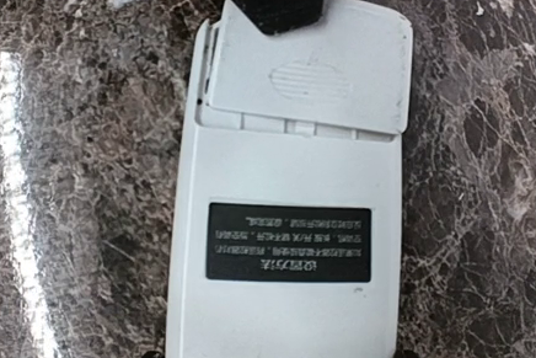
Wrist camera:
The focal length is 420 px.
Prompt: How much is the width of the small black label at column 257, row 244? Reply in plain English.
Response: Looks like 16 mm.

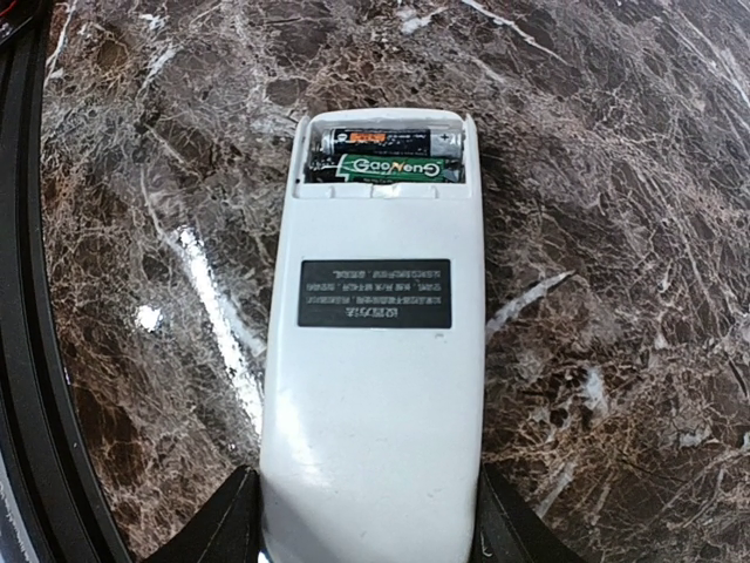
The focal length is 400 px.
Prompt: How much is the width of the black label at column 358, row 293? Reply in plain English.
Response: Looks like 16 mm.

